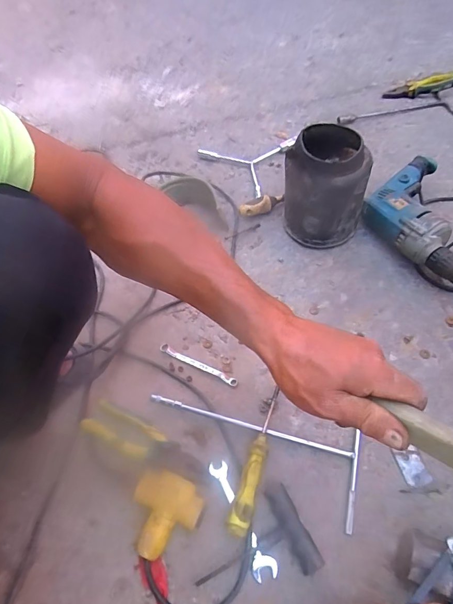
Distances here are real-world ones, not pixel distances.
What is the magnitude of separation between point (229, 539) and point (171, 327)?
0.33 metres

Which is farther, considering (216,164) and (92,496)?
(216,164)

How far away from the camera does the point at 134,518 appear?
1.483 feet

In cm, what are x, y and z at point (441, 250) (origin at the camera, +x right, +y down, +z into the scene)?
(34.4, -8.1, 59.1)

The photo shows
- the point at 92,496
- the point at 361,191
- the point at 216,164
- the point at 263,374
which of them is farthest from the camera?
the point at 216,164

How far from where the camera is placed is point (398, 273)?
2.149 ft

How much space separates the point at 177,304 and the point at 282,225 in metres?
0.27

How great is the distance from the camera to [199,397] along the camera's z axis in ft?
1.82

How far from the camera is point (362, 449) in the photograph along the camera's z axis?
485 mm

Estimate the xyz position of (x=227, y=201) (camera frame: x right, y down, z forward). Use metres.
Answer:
(0.003, -0.217, 0.818)

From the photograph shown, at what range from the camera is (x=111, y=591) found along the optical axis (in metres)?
0.41

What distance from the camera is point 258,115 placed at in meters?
1.04

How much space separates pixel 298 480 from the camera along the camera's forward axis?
0.47 m

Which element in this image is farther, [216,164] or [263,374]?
[216,164]

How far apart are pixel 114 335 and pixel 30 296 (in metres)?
0.37

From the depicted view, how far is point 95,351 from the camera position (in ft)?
1.98

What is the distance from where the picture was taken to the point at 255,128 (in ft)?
3.21

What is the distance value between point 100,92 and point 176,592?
4.404 feet

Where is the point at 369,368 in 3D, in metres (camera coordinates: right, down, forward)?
(0.106, 0.050, 0.271)

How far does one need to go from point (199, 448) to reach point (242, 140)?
2.425 ft

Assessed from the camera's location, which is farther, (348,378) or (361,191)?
(361,191)

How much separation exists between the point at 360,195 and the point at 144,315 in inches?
16.97

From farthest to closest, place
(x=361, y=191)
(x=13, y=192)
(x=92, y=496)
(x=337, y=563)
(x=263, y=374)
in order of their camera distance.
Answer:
(x=361, y=191) → (x=263, y=374) → (x=92, y=496) → (x=337, y=563) → (x=13, y=192)
